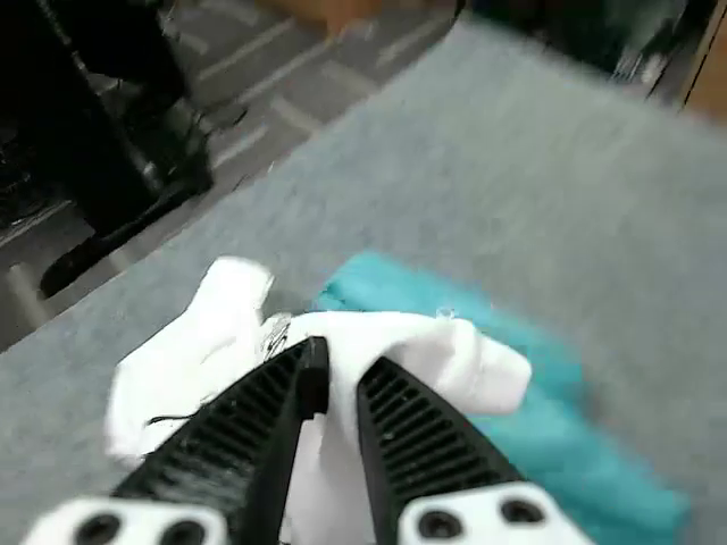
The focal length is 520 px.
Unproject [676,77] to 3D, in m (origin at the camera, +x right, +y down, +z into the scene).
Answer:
(0.863, -0.501, 1.364)

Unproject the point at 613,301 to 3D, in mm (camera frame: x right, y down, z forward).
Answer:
(176, 22, 345)

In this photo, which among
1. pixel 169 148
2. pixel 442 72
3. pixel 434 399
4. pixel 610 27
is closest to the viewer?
pixel 434 399

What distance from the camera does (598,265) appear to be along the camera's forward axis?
14.28 inches

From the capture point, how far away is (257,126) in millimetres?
1821

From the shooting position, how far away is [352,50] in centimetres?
196.8

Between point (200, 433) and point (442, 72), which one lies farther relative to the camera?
point (442, 72)

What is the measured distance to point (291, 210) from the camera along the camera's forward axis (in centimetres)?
47.9

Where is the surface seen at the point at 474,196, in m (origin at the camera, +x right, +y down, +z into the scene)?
(0.103, -0.058, 0.424)

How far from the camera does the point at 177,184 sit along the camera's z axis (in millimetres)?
1603

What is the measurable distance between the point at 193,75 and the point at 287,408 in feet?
7.410

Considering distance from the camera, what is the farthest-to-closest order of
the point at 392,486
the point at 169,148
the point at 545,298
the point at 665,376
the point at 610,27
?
the point at 169,148
the point at 610,27
the point at 545,298
the point at 665,376
the point at 392,486

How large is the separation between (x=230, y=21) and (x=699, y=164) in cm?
232.4

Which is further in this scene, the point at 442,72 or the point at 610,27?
the point at 610,27

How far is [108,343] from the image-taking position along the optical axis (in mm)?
433

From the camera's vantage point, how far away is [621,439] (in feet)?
0.994

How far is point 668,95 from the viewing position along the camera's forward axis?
1.335m

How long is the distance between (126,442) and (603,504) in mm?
290

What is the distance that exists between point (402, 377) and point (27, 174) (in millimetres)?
1873

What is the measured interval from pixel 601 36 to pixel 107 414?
1.585 meters

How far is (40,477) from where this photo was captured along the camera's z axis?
37.2 centimetres

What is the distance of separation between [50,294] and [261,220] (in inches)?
49.37

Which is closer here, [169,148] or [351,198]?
[351,198]
